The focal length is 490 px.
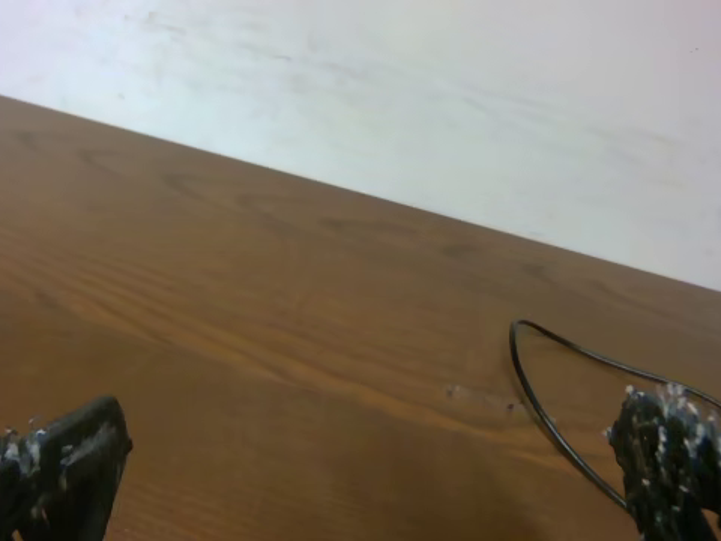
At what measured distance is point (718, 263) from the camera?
0.573 m

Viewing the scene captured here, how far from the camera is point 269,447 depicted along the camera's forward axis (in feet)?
0.935

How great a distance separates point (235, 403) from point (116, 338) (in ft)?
0.329

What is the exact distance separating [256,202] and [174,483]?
348mm

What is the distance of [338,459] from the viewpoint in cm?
28.7

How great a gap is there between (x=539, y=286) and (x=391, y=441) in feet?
0.912

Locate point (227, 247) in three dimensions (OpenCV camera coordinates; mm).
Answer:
(-125, -22, 459)

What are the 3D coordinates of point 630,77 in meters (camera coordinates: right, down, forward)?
(0.283, -0.203, 0.506)

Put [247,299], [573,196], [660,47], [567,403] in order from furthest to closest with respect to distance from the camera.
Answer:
[573,196], [660,47], [247,299], [567,403]

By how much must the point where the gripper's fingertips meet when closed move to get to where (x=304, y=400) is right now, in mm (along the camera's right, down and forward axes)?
(-37, 51, 225)

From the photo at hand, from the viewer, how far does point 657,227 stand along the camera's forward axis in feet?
1.867

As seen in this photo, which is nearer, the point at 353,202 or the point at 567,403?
the point at 567,403

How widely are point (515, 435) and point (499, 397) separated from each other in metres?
0.033

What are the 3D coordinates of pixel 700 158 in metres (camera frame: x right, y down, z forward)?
(0.372, -0.122, 0.527)

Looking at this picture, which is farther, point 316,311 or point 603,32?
point 603,32

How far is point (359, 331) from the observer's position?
0.391 m

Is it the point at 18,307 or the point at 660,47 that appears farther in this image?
the point at 660,47

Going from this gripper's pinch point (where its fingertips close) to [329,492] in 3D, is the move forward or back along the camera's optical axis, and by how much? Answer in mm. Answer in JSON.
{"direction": "forward", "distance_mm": 173}

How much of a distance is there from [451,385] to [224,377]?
160 mm

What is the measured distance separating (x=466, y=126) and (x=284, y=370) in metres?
0.369

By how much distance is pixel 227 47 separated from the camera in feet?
1.902

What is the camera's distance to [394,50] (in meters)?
0.542

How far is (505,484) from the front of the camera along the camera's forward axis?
293 mm

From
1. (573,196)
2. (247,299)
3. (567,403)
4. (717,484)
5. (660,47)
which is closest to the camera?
(717,484)

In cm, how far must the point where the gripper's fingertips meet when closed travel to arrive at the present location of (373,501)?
19.7

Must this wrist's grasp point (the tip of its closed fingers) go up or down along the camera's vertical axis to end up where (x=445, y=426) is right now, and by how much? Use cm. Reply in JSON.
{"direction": "down", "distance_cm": 6.8}

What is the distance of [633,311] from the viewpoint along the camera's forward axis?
1.631 feet
